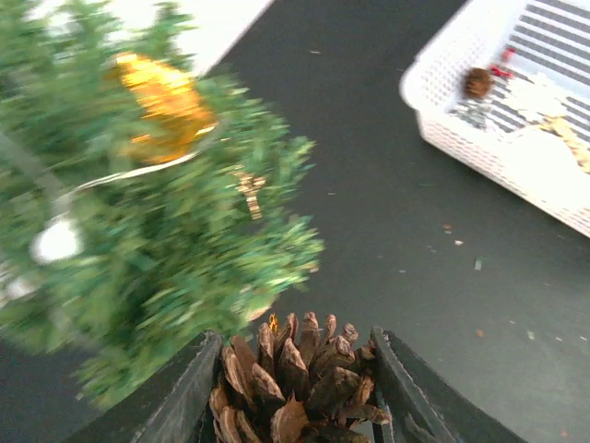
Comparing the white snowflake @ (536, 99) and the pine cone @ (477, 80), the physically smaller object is the pine cone.
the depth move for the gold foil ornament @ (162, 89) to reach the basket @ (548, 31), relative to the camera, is farther
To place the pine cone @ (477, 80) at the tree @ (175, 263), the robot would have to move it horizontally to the left in the image.
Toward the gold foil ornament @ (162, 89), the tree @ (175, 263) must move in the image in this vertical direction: up.
